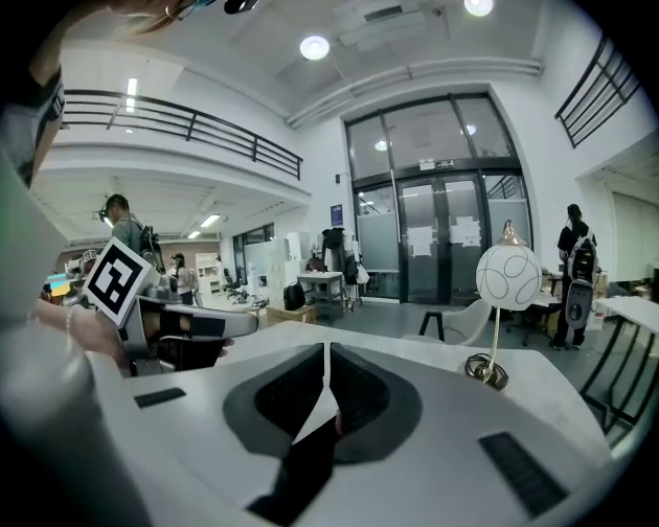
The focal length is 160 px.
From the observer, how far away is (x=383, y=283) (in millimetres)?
3232

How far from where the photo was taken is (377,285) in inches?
130.48

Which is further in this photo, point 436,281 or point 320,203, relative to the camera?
point 320,203

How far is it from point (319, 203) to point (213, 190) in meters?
2.258

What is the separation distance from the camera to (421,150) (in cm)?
251.9

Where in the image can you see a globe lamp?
(507, 277)

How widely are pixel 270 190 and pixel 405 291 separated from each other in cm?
326.0

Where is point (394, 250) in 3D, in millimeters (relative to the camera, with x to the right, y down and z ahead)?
(1309, -266, 3034)

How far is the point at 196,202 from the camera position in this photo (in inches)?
112.18

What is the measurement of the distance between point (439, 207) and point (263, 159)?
11.743 ft

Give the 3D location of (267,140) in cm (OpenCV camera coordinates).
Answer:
(-130.6, -260.7, 274.6)

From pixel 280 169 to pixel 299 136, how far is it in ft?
5.093

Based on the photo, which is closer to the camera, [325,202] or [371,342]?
[371,342]

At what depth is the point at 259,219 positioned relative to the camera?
4.688 metres

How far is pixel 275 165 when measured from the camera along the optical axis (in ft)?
9.897

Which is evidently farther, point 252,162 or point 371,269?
point 371,269

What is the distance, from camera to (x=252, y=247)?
505.6 centimetres

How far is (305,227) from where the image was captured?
12.429 feet
